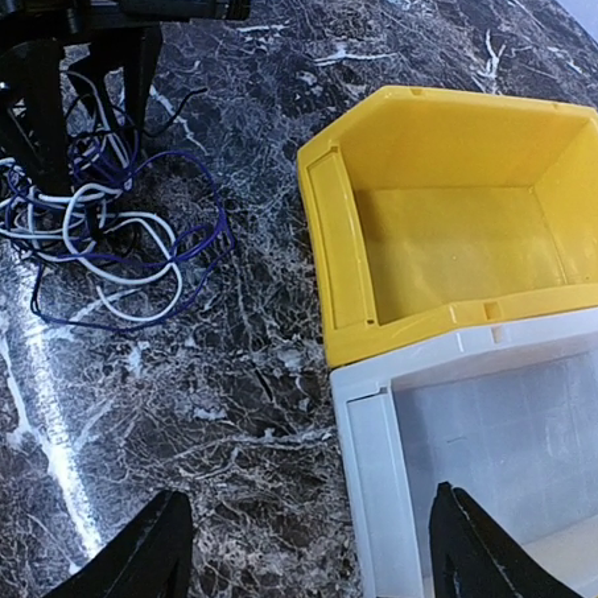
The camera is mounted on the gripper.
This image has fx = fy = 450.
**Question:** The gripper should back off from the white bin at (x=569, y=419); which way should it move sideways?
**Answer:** Left.

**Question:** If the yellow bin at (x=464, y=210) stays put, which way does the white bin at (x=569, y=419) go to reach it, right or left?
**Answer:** Left.

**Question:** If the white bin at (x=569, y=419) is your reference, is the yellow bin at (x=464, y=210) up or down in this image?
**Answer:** Up.

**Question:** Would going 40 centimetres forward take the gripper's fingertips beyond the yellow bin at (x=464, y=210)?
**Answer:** Yes.

